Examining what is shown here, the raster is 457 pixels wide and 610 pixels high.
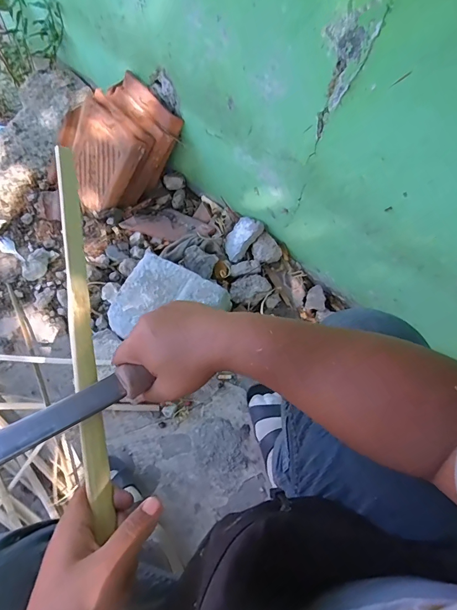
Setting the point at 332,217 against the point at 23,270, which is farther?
the point at 23,270

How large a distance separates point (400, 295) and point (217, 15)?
1.919ft

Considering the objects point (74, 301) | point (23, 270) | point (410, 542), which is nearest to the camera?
point (410, 542)

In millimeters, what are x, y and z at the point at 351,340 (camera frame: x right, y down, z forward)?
(103, 30, 316)

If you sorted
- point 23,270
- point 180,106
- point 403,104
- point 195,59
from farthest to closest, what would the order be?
point 23,270, point 180,106, point 195,59, point 403,104

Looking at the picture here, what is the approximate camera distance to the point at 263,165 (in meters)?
0.75

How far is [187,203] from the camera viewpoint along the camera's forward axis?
997 millimetres

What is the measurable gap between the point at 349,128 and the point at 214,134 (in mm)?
326

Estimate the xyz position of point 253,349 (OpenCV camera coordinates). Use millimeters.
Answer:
(21, 38, 324)

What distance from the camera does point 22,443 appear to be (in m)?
0.32

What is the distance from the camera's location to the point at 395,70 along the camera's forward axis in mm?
470

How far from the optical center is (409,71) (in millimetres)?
459

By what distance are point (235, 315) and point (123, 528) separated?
0.19 metres

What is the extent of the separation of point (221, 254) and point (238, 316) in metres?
0.58

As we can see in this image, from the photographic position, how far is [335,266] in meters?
0.82

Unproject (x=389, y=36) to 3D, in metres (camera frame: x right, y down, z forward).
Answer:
(0.193, -0.321, 0.450)

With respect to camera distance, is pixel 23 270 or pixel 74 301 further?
pixel 23 270

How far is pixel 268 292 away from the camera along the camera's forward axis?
86.6 centimetres

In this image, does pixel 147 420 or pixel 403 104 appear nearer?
pixel 403 104

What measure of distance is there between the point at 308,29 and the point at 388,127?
0.17m

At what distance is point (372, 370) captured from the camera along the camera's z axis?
0.981 feet

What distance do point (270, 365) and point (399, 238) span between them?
1.466 ft

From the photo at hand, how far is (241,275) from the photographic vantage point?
0.88m
